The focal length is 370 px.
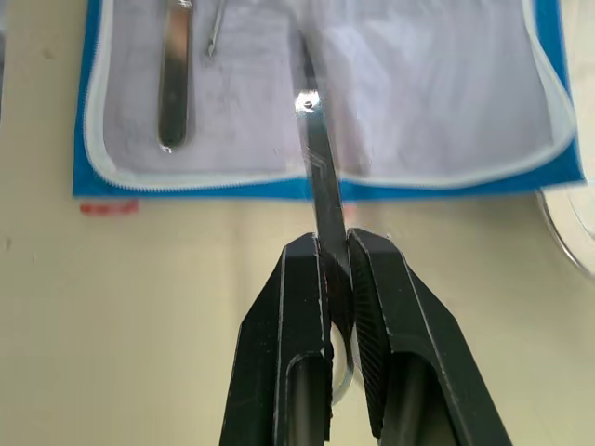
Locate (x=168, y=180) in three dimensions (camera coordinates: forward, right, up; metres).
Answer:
(0.134, -0.047, 0.014)

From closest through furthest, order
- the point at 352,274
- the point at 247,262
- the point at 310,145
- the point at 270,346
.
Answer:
1. the point at 270,346
2. the point at 352,274
3. the point at 310,145
4. the point at 247,262

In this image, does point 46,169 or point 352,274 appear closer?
point 352,274

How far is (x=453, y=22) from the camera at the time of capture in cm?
14.9

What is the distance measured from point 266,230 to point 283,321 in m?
0.083

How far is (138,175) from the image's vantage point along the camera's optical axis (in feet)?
0.437

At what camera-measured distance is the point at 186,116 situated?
13.8 centimetres

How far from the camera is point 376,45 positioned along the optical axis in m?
0.150

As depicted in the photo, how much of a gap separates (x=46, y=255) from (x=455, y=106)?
16.8 cm

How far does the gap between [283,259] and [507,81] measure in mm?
120

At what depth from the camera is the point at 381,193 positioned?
0.143m

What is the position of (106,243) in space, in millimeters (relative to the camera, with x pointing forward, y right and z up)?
(134, -71, -9)

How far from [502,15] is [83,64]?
0.164 m

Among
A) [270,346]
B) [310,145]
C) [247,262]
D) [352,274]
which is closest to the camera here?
[270,346]

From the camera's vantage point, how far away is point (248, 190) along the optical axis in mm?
138

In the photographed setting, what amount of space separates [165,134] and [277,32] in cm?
6.1

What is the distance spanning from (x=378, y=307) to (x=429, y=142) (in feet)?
0.337

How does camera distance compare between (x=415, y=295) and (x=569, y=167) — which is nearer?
(x=415, y=295)

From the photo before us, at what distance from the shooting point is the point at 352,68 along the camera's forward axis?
14.9 centimetres

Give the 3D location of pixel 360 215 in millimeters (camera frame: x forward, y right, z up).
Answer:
(148, 26, 2)

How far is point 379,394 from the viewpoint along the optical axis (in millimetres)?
62

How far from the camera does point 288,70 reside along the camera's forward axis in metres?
0.145

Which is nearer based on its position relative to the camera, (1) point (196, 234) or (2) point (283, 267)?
(2) point (283, 267)
